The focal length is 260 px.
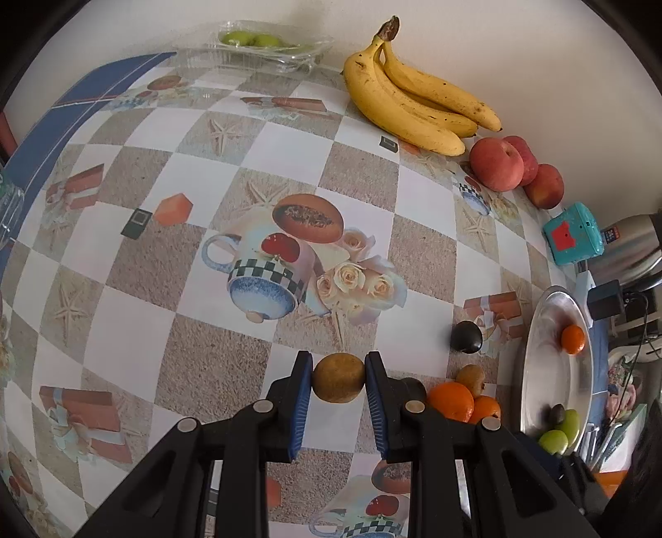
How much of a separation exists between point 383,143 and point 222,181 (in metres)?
0.163

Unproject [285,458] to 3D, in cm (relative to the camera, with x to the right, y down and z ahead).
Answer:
(-1.6, 5.2, 6.6)

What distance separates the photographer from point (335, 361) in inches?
4.46

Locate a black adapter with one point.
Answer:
(606,298)

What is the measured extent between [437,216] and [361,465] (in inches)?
8.49

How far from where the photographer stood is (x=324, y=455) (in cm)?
13.9

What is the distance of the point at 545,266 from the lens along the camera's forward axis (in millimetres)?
267

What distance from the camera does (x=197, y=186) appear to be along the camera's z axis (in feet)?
0.536

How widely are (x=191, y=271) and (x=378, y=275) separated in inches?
5.16

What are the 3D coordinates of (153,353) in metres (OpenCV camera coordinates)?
(-0.114, 0.039, 0.127)

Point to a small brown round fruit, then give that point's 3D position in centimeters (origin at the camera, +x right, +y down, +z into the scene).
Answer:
[338,378], at (0.1, 3.9, 11.0)

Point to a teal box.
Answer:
(573, 234)

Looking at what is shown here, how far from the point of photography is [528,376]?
8.06 inches

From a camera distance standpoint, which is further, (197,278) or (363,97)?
(363,97)

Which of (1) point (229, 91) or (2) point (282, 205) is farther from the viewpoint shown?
(1) point (229, 91)

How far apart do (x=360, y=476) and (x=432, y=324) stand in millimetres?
125

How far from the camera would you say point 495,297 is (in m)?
0.214

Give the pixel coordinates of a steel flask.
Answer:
(633,244)

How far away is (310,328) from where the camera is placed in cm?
16.1

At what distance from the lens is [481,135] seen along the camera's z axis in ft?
0.986

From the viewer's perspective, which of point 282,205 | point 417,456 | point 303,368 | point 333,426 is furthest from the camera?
point 282,205
